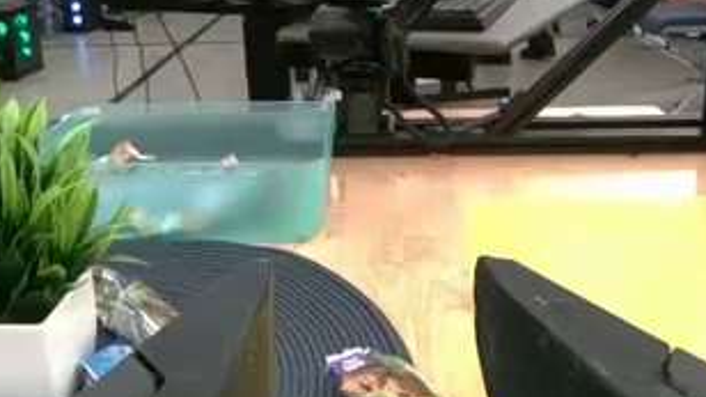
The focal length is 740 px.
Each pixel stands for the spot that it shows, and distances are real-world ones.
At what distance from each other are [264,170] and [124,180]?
11.2cm

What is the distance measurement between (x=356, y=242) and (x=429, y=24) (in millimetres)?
609

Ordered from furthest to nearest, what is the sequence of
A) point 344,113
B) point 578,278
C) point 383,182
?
point 344,113 → point 383,182 → point 578,278

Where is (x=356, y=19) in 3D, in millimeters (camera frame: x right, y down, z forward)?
(2, -176, 721)

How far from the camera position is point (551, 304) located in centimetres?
8.9

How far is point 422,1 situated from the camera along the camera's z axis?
84.5 cm

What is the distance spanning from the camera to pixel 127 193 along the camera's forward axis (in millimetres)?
581

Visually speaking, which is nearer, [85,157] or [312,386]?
[85,157]

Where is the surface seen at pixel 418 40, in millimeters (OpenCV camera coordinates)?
(92, -229, 1071)

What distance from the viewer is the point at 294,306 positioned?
1.628ft

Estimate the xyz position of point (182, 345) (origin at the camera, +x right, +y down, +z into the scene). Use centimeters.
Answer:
(-1.8, 1.5, 7.7)

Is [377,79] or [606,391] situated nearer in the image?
[606,391]

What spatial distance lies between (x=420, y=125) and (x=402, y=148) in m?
0.05

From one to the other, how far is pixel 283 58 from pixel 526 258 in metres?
0.74

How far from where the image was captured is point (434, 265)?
55.5 centimetres

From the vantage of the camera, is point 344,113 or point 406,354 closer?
point 406,354

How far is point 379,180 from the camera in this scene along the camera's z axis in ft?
2.36

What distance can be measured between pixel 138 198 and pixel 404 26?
36.3 cm

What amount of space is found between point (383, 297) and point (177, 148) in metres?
0.34

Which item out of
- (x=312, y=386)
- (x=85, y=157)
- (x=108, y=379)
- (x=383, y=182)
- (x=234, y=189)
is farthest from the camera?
(x=383, y=182)

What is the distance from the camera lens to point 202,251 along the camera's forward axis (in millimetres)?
574

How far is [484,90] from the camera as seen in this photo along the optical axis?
1.06 metres

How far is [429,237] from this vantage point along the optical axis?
602mm
